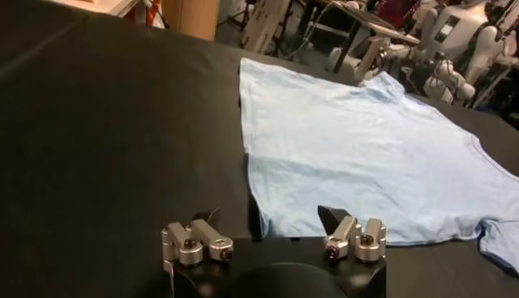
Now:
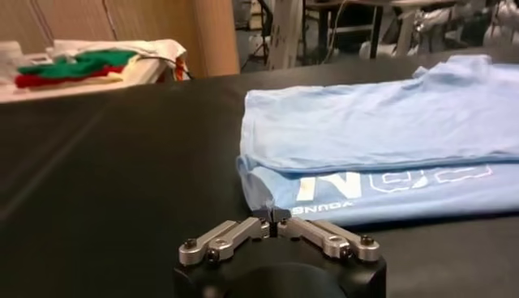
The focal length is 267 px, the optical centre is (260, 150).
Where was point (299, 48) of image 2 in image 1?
[278, 30]
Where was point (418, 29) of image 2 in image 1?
[381, 55]
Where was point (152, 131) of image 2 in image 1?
[119, 71]
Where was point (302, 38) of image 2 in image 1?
[283, 21]
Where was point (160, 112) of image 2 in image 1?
[130, 55]
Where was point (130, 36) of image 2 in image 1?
out of view
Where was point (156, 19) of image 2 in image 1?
out of view
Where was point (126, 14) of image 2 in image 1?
out of view
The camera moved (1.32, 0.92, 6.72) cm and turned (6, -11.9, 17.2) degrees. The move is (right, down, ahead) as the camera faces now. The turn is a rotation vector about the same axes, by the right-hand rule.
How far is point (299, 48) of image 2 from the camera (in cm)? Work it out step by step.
Same point in image 1: (278, 30)
Lens distortion: small
Without the rotation = (278, 30) rotated by (-6, 11.9, -17.2) degrees = (300, 52)
Shift in y = 52 - 48 = 4 px, too small to triangulate
Estimated depth ~ 245.6 cm
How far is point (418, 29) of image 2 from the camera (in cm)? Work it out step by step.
Same point in image 1: (381, 55)
Lens distortion: small
Without the rotation = (381, 55) rotated by (-6, 11.9, -17.2) degrees = (414, 35)
Shift in y = 35 - 29 = 6 px, too small to triangulate
Estimated depth ~ 187.8 cm
